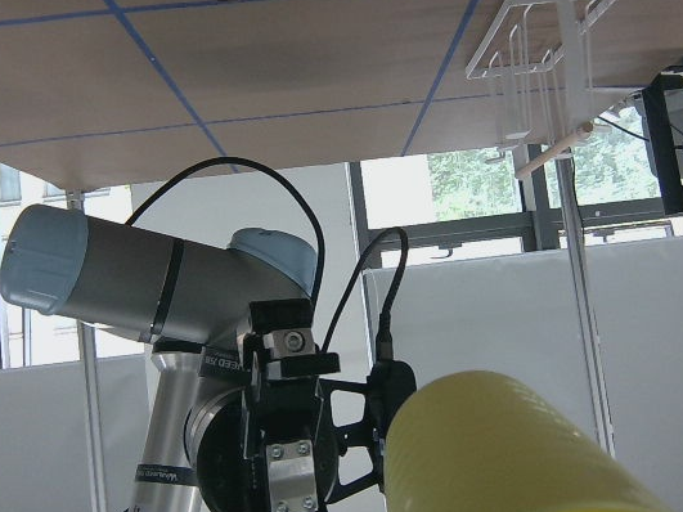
The segment joining the surface at column 10, row 393 and the surface at column 675, row 178 has a length of 266 cm.
The z-distance from the camera to the surface at column 652, row 18 is 79 cm.
Along the depth axis, the surface at column 574, row 203 lies beyond the surface at column 88, row 292 by 100 cm.
The surface at column 675, row 178 sits 116 cm from the camera.
Along the camera's viewing axis, the surface at column 500, row 7 is 71 cm out.
The distance from the camera to the surface at column 157, row 55 comes out to 75 cm.
distance from the surface at column 88, row 292 to the surface at column 652, row 18 is roughly 78 cm
